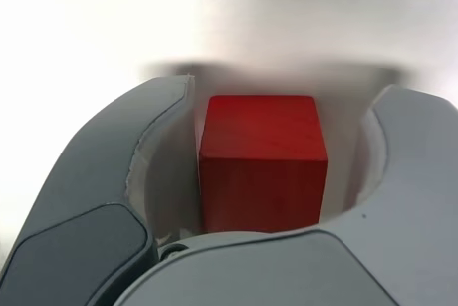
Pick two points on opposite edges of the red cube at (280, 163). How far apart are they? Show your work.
Real size ≈ 3.7 cm
Endpoints: (199, 163), (327, 163)
Size in pixels = 327 − 199 = 128 px
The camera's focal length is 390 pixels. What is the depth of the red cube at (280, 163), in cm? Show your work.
Distance from the camera = focal length × real size / size in pixels = 390 × 3.7 / 128 = 11.3 cm
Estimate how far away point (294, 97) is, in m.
0.15
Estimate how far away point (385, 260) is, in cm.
5.7
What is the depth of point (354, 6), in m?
0.13
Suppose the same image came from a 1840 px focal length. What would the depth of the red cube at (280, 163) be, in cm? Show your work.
Distance from the camera = focal length × real size / size in pixels = 1840 × 3.7 / 128 = 53.2 cm
